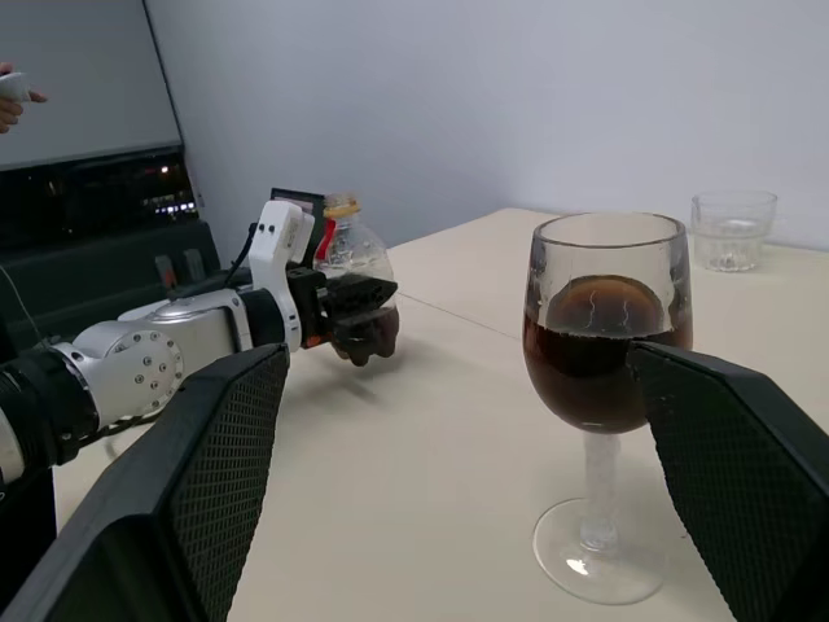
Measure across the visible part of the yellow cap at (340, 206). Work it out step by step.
Actual span ≈ 3.0 cm
Opposite edges: (325, 206), (359, 206)
Span in the image = 359 - 325 = 34 px
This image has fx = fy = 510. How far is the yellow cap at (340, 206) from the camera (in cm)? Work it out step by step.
Distance = focal length · actual span / span in the image = 510 · 3.0 / 34 = 45.0 cm
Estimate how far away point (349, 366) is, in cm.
49.5
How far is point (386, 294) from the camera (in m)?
0.453
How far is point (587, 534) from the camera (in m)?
0.278
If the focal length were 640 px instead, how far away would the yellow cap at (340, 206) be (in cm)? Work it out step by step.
Distance = focal length · actual span / span in the image = 640 · 3.0 / 34 = 56.5 cm
